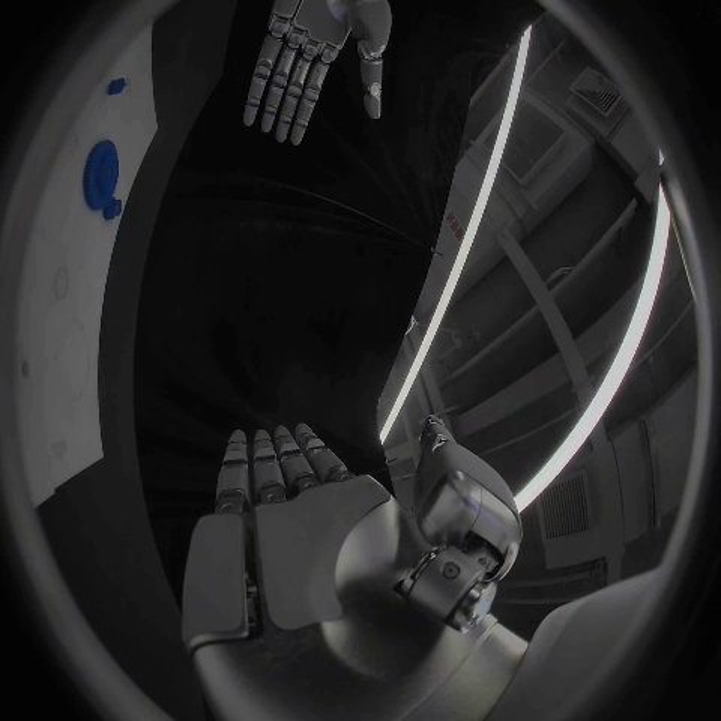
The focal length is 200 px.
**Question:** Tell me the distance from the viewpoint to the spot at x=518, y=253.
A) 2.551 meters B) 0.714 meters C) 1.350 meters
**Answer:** C

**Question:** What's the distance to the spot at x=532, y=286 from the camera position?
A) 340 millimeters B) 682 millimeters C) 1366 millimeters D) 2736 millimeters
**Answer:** C

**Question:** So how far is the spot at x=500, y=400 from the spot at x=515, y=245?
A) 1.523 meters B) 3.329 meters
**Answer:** A

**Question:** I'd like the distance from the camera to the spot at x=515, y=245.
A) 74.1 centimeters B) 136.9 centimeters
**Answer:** B

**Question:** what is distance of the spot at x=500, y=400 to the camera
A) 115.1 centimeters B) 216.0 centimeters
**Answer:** B

